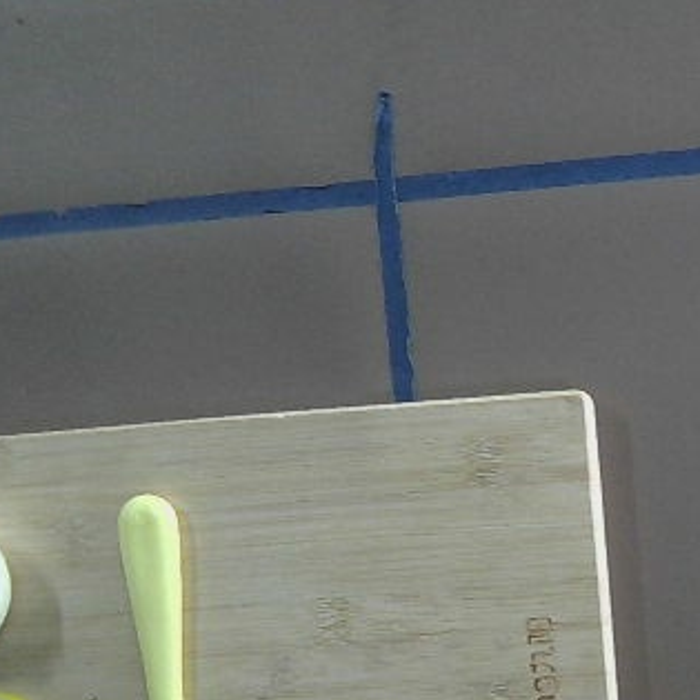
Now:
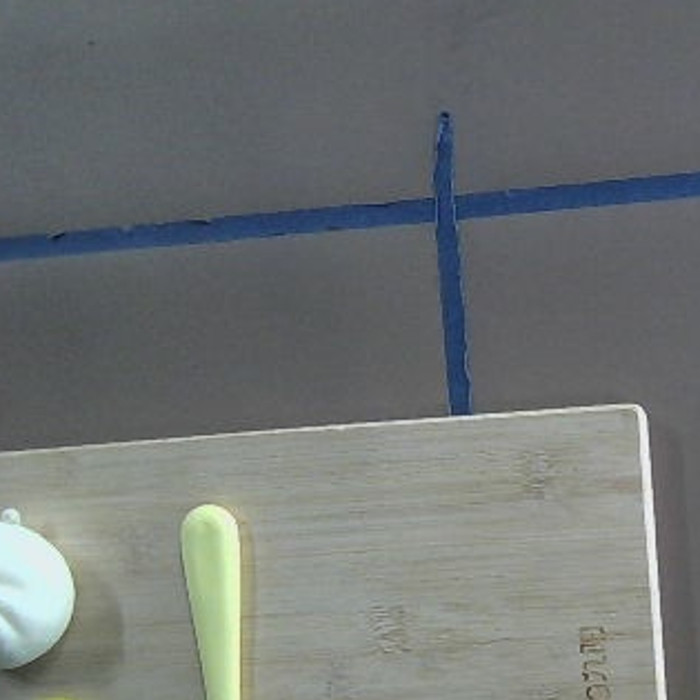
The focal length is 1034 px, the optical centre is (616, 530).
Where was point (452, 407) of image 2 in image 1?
[395, 394]
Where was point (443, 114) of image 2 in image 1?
[382, 94]
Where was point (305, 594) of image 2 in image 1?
[247, 586]
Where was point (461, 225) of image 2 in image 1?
[402, 208]
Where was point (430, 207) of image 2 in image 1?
[370, 190]
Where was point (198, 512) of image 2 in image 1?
[136, 502]
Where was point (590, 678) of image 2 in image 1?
[538, 670]
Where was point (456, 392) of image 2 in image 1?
[399, 378]
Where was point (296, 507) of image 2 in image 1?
[237, 498]
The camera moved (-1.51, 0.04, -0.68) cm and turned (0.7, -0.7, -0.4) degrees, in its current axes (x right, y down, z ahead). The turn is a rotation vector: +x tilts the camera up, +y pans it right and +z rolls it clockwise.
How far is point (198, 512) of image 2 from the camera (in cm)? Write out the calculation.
Same point in image 1: (136, 502)
Lens distortion: small
Corrected for the turn = (136, 502) rotated by (-0.7, 0.7, 0.4) degrees = (152, 511)
Disparity in x = 152 - 198 = -46 px
Pixels from centre = 152 - 616 = -464 px
Depth = (focal length × move right - pixels from centre × move ahead) / disparity = (1034 × (-1.51) - (-464) × (-0.68)) / (-46) = (-1561.34 - 315.52) / (-46) = -1876.86 / (-46) = 40.8 cm
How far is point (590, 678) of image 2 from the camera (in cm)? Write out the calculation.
Same point in image 1: (538, 670)
Lens distortion: small
Corrected for the turn = (538, 670) rotated by (-0.7, 0.7, 0.4) degrees = (550, 682)
Disparity in x = 550 - 590 = -40 px
Pixels from centre = 550 - 616 = -66 px
Depth = (focal length × move right - pixels from centre × move ahead) / disparity = (1034 × (-1.51) - (-66) × (-0.68)) / (-40) = (-1561.34 - 44.88) / (-40) = -1606.22 / (-40) = 40.2 cm
